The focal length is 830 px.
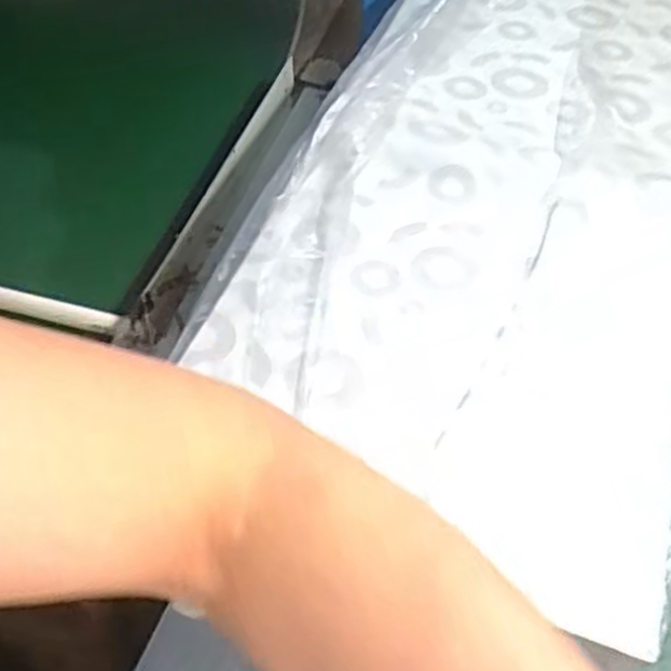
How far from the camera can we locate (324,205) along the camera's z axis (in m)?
0.613

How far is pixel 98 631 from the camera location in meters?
0.949

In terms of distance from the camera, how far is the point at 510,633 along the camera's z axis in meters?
0.208

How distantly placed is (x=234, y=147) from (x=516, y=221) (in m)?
0.354

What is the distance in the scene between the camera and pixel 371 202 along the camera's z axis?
61.7cm

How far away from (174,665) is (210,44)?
89.7cm

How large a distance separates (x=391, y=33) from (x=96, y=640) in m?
0.740

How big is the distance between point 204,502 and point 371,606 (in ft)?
0.167

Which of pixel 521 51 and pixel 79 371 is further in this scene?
pixel 521 51

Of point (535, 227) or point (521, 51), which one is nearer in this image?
point (535, 227)

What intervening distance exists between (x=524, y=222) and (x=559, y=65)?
0.236 meters

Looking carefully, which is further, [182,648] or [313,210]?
[313,210]

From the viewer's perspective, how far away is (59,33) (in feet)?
3.736

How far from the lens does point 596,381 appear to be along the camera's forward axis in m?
0.519

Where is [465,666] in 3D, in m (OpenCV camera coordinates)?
(0.032, 0.082, 0.204)

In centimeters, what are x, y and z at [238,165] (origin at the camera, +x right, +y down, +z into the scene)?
(-10.1, -17.5, 86.2)

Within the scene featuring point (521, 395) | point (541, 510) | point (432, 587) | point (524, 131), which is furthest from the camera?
point (524, 131)

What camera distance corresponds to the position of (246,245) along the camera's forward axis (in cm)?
58.4

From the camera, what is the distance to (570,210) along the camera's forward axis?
2.017ft

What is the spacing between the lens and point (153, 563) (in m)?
0.211

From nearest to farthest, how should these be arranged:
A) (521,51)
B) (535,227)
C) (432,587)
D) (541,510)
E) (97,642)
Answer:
(432,587) < (541,510) < (535,227) < (521,51) < (97,642)

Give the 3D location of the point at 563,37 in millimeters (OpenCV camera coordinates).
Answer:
(211, -277, 802)

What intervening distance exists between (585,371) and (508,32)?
1.374 feet
